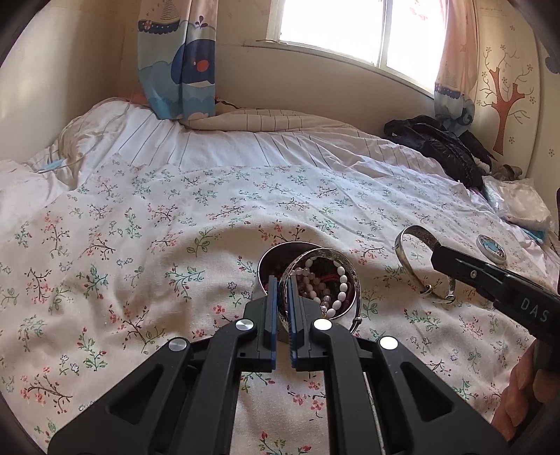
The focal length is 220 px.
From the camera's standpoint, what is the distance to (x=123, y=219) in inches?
10.18

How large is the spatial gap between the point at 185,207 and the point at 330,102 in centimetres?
95.8

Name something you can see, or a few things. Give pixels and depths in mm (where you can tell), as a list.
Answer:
- round metal tin [266, 261]: 211 mm
- plastic bag [518, 201]
- black jacket [441, 147]: 724 mm
- wide silver bangle [324, 254]

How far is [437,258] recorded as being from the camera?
0.127 m

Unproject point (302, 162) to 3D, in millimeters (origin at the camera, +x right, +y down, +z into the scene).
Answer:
(67, -177, 561)

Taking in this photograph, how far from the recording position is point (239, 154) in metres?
0.591

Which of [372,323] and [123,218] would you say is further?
[123,218]

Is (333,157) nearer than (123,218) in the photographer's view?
No

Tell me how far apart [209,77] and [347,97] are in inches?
27.20

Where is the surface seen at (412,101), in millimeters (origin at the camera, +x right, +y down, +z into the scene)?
(821, -777, 962)

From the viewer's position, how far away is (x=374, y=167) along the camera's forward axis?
0.611 metres

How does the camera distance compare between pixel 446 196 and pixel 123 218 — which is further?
pixel 446 196

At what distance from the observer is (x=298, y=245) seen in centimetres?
23.4

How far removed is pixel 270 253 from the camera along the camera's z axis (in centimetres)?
21.6

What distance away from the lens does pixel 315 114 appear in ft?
3.190

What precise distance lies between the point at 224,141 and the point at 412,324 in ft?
2.316

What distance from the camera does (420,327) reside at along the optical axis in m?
0.198

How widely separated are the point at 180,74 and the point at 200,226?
753 mm
